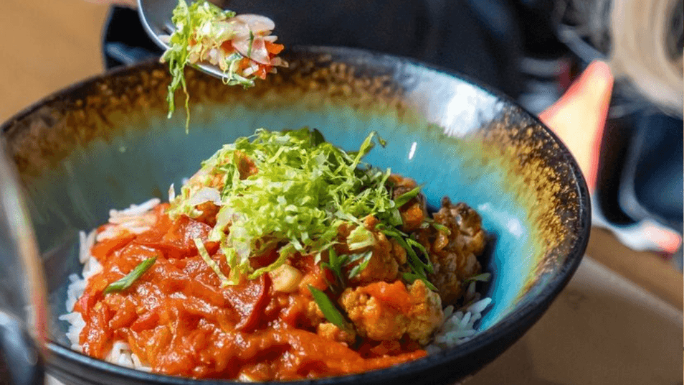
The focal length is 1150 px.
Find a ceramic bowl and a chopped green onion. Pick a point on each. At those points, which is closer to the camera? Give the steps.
Ceramic bowl: pixel (328, 98), depth ≈ 44.0 cm
Chopped green onion: pixel (130, 276), depth ≈ 36.1 cm
Comparison: 36.1 < 44.0
Answer: chopped green onion
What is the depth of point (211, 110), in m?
0.44
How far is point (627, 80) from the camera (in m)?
0.57
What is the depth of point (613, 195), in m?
0.57
